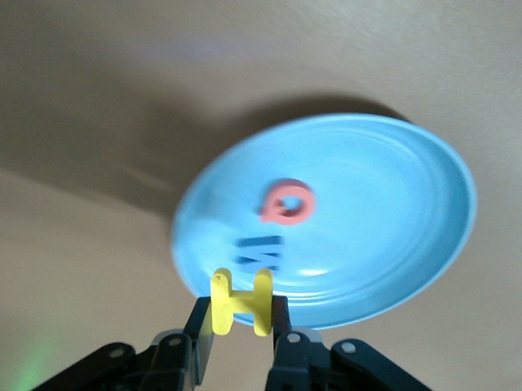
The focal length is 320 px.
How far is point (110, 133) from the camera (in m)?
0.17
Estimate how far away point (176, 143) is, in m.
0.18
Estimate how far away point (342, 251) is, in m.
0.24
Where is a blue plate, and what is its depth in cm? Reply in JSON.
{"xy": [369, 217], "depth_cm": 22.0}
